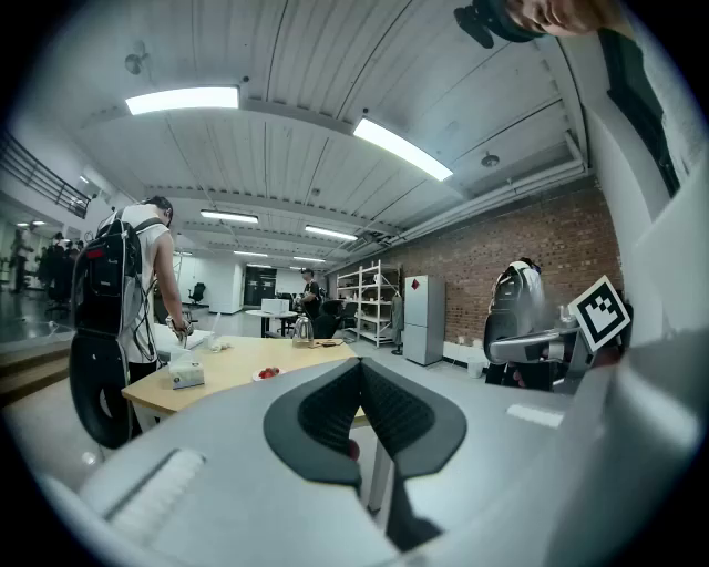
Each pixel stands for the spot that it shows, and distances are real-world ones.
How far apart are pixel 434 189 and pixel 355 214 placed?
65.22 inches

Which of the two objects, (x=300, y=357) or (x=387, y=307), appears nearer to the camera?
(x=300, y=357)

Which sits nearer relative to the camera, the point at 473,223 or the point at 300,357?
the point at 300,357

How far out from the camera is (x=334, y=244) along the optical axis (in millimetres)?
5042

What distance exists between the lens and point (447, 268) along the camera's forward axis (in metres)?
2.889

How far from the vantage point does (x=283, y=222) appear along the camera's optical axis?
3712mm

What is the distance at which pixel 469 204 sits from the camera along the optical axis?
2.184 meters

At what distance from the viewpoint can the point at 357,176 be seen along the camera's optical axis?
7.388 ft

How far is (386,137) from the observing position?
120.9 centimetres

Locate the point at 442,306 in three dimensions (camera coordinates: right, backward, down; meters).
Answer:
(1.524, -2.764, 0.494)

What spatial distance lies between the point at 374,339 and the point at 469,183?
352.7 cm

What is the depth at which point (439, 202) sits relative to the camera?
2737 millimetres

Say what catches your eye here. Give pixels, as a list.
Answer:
- plate (270,374)

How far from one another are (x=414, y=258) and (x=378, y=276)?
36.02 inches

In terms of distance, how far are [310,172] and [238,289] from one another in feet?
15.536

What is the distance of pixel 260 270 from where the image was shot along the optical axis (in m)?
4.836

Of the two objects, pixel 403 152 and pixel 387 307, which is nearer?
pixel 403 152

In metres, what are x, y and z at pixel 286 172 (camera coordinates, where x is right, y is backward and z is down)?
(-1.031, -2.101, -1.561)
